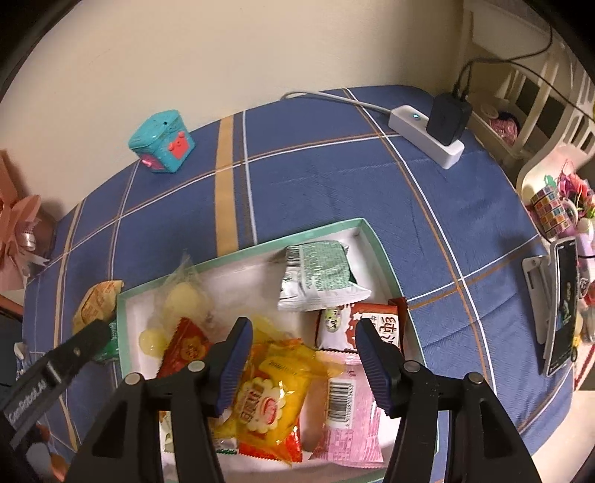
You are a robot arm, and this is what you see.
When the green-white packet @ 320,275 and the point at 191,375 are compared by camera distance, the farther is the green-white packet @ 320,275.
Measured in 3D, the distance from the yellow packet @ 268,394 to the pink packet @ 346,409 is 0.059 meters.
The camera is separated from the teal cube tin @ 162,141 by 0.253 meters.
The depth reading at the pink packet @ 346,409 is 0.137 meters.
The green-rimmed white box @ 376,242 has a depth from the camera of 0.193 meters.
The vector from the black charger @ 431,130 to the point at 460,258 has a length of 0.171 meters.
